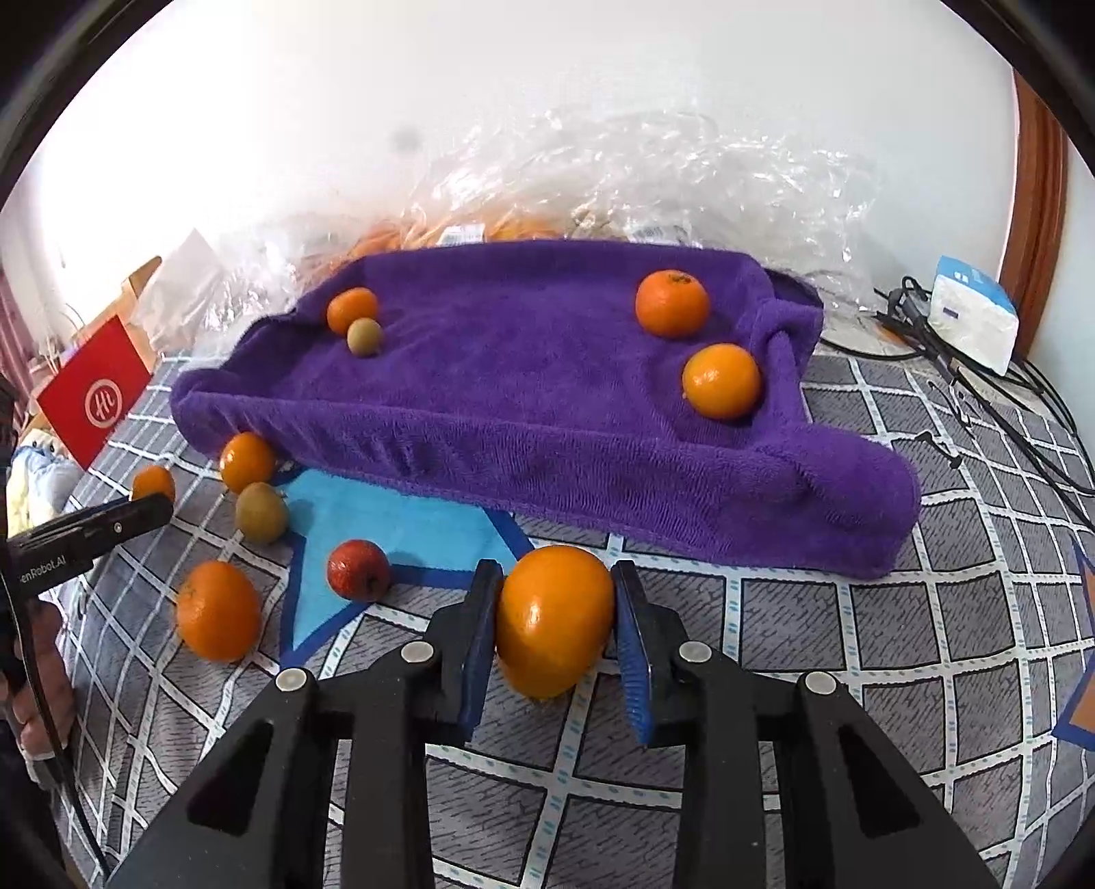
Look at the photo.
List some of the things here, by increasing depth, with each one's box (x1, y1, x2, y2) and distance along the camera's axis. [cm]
- red round fruit: [326, 540, 391, 602], 13.0 cm
- brown-green round fruit: [235, 482, 289, 544], 14.9 cm
- purple towel: [172, 241, 919, 578], 21.2 cm
- brown-green round fruit: [347, 318, 383, 357], 24.0 cm
- clear plastic bag: [325, 112, 877, 310], 26.7 cm

